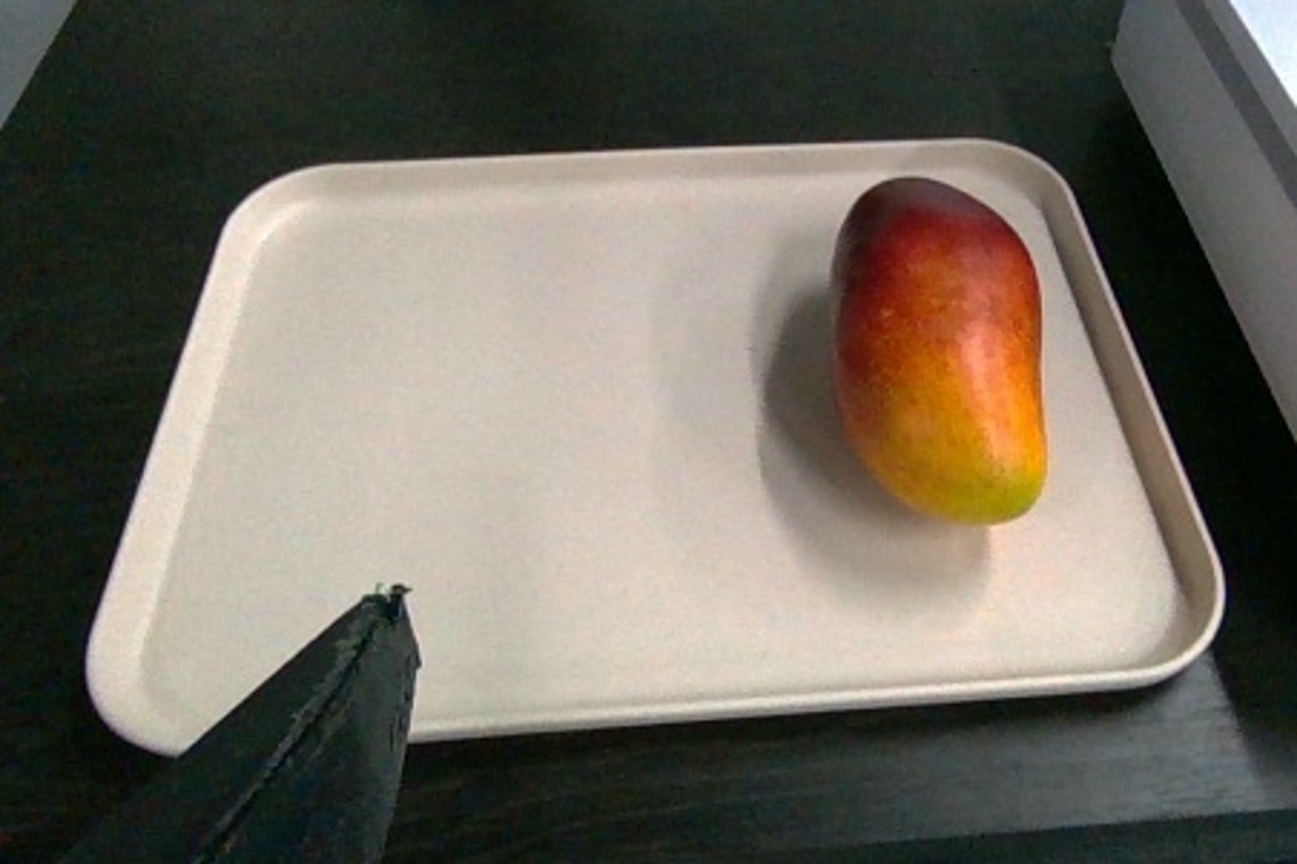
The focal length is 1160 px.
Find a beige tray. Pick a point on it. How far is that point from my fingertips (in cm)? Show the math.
Where the fingertips would meet: pixel (869, 604), depth ≈ 10.0 cm
Beige tray: pixel (489, 466), depth ≈ 35.0 cm
Forward = object depth - fingertip depth = 35.0 - 10.0 = 25.0 cm
Right of the fingertips ≈ -9.3 cm
Down from the fingertips ≈ 1.5 cm
Total distance = √(forward² + right² + down²) = √(25.0² + (-9.3)² + 1.5²) = 26.7 cm
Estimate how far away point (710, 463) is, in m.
0.35
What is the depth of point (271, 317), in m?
0.39
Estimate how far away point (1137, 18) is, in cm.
44.3
